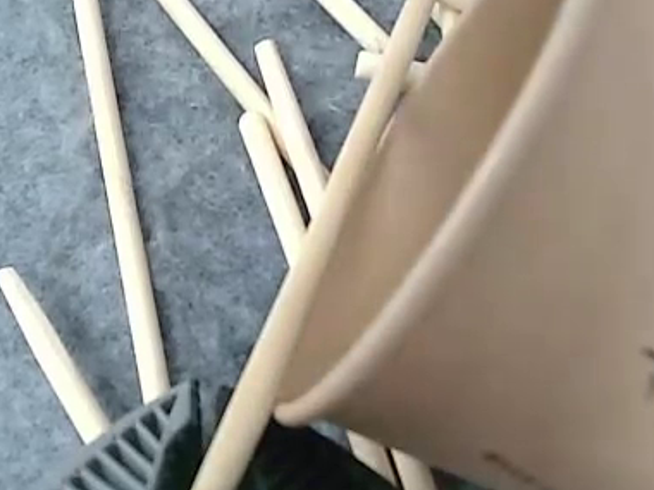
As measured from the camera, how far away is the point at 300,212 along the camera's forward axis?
0.528 feet

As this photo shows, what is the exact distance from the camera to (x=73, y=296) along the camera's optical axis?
15.7 cm

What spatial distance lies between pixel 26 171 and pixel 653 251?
0.428 feet

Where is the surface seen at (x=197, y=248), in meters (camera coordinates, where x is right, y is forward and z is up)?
(-0.027, 0.161, -0.001)

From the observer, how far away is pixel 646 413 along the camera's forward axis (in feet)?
0.271

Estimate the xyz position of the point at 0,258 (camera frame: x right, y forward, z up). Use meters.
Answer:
(-0.069, 0.159, -0.003)

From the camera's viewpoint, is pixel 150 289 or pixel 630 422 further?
pixel 150 289

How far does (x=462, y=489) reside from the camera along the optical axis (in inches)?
5.75

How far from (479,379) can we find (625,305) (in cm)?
1.6

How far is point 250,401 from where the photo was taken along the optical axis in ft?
0.331

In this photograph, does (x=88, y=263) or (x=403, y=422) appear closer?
(x=403, y=422)

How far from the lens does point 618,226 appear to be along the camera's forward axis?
0.257 ft

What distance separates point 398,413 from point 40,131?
0.115 meters

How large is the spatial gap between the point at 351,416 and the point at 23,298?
0.089 m

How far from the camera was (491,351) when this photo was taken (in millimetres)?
80

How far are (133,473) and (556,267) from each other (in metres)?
0.058

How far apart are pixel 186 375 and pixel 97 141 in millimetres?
55

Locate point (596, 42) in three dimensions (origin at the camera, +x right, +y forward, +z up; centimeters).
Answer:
(2.6, 8.0, 2.0)

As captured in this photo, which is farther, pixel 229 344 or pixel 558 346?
pixel 229 344

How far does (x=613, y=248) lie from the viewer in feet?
0.258

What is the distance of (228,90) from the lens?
0.562 feet
